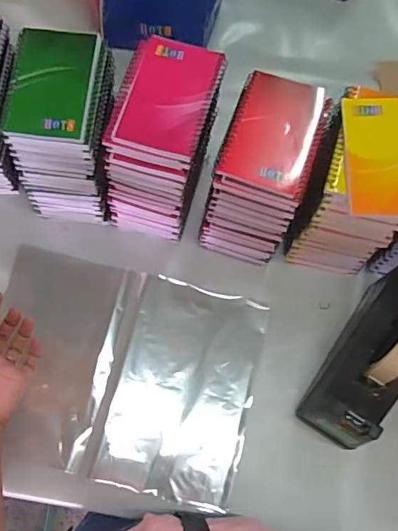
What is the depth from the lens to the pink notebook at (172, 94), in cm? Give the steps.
Edge pixels: (185, 43), (146, 161)
Actual size parallel to the image plane ≈ 12.8 cm
Size in pixels = √((185 − 146)² + (161 − 43)²) = 124 px
Focal length ≈ 460 px
Depth = focal length × actual size / size in pixels = 460 × 12.8 / 124 = 47.5 cm
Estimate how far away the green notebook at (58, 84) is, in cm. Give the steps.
Edge pixels: (62, 31), (42, 137)
Actual size parallel to the image plane ≈ 11.3 cm
Size in pixels = √((62 − 42)² + (137 − 31)²) = 108 px
Depth = focal length × actual size / size in pixels = 460 × 11.3 / 108 = 48.1 cm
